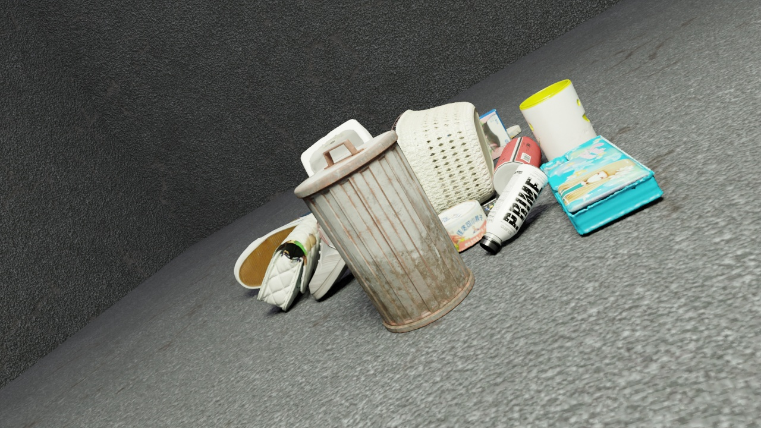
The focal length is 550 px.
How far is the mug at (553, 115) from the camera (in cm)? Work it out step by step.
Edge pixels: (542, 89), (574, 148)
Physical span ≈ 10.2 cm
Span in the image = √((574 - 542)² + (148 - 89)²) = 67 px
Distance from the camera = focal length × physical span / span in the image = 550 × 10.2 / 67 = 83.7 cm
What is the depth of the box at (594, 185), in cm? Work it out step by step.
Edge pixels: (565, 212), (651, 170)
Physical span ≈ 11.6 cm
Span in the image = √((651 - 565)² + (212 - 170)²) = 96 px
Distance from the camera = focal length × physical span / span in the image = 550 × 11.6 / 96 = 66.5 cm
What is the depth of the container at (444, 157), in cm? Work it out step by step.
Edge pixels: (411, 109), (438, 213)
Physical span ≈ 18.1 cm
Span in the image = √((438 - 411)² + (213 - 109)²) = 107 px
Distance from the camera = focal length × physical span / span in the image = 550 × 18.1 / 107 = 93.0 cm
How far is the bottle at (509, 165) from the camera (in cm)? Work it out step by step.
Edge pixels: (493, 183), (540, 150)
Physical span ≈ 9.0 cm
Span in the image = √((540 - 493)² + (183 - 150)²) = 57 px
Distance from the camera = focal length × physical span / span in the image = 550 × 9.0 / 57 = 86.8 cm
